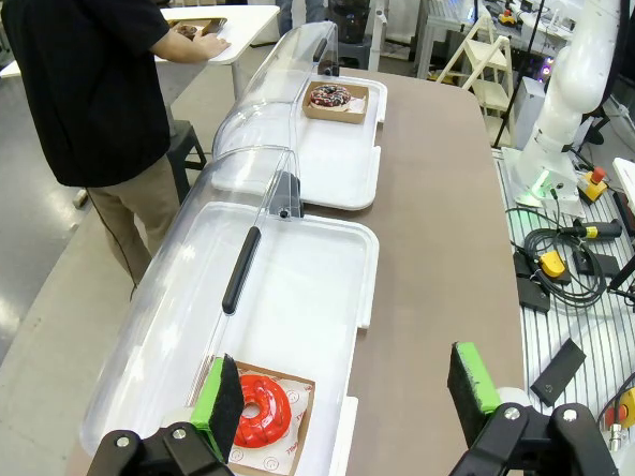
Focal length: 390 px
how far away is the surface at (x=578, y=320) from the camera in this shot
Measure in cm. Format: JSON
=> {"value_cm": 70.8}
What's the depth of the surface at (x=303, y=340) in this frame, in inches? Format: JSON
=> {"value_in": 20.3}
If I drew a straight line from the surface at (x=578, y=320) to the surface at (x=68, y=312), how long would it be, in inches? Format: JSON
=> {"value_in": 72.7}
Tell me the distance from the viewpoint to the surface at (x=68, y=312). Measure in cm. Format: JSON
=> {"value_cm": 146.0}
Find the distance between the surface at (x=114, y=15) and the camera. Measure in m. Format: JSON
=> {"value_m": 0.570}
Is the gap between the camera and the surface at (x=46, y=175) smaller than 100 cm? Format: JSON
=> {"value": false}
